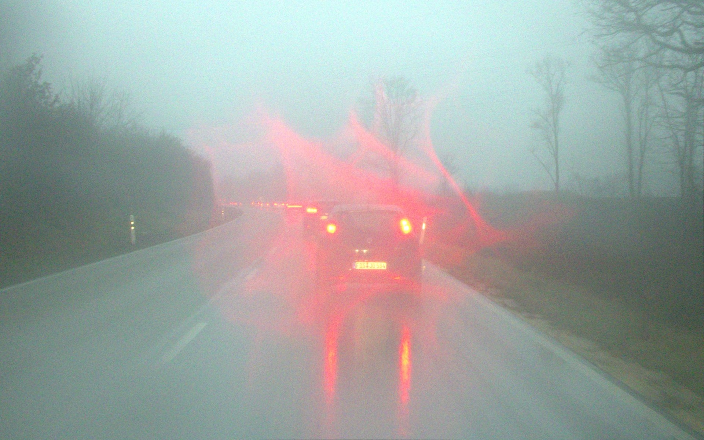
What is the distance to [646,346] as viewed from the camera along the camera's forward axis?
41.6 feet

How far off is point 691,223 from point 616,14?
5.61 metres

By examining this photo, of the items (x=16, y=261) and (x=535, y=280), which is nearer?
(x=535, y=280)

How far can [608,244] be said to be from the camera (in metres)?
34.8

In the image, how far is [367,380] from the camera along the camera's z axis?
18572mm

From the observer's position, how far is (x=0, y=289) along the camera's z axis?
2000 centimetres

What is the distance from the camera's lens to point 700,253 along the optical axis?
27.9 m

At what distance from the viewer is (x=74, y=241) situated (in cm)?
4029

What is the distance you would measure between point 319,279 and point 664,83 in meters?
11.8

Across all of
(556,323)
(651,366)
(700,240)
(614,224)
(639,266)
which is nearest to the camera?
(651,366)

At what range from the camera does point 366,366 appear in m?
18.6

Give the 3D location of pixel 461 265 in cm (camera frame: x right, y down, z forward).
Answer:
(163, 73, 1844)

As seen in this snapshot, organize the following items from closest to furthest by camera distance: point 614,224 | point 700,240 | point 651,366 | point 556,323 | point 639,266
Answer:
1. point 651,366
2. point 556,323
3. point 700,240
4. point 639,266
5. point 614,224

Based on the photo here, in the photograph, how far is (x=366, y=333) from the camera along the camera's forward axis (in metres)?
18.6

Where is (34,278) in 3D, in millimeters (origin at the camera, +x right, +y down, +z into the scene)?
(-5907, 1177, 23541)

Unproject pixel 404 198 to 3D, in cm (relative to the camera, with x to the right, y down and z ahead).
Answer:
(82, -25, 1882)

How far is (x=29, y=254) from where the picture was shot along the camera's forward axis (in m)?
34.1

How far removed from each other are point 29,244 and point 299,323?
19.1 m

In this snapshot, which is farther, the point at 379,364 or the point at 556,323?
the point at 379,364

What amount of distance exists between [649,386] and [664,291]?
697 inches

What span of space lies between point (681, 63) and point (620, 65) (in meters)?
1.72

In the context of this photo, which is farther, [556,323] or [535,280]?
[535,280]

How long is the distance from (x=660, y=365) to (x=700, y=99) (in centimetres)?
1571
